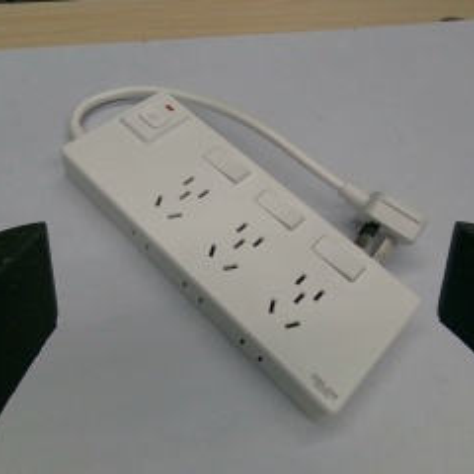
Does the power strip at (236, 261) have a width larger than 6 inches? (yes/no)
no
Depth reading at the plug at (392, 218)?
9.8 inches
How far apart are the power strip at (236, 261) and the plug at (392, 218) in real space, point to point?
3.8 inches
